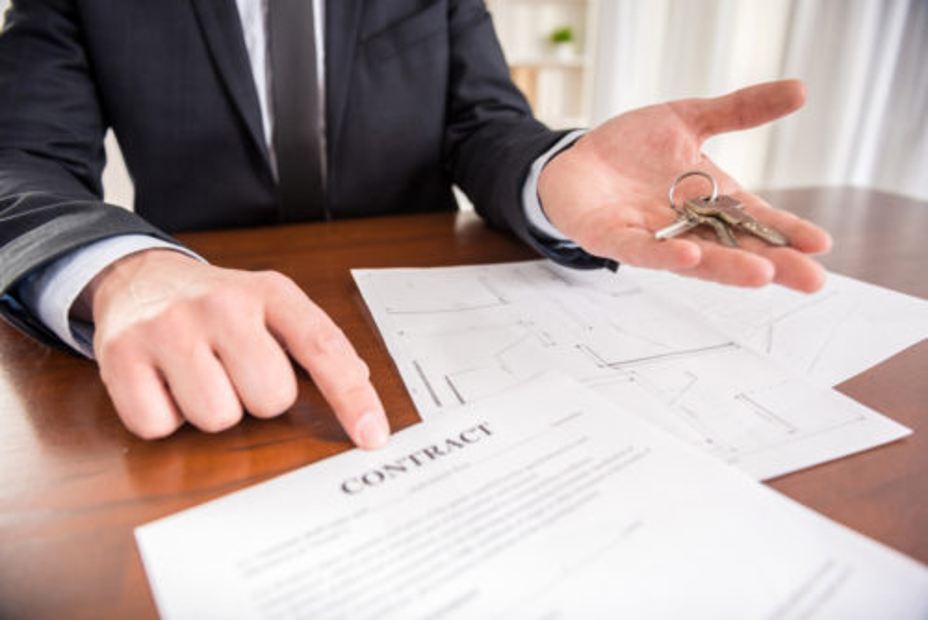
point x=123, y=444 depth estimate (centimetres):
25.7
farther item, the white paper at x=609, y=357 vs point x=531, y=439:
white paper at x=609, y=357
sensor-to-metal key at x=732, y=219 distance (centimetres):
32.2
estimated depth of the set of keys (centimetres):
33.3
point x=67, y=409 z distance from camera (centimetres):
27.8
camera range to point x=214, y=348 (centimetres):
26.0
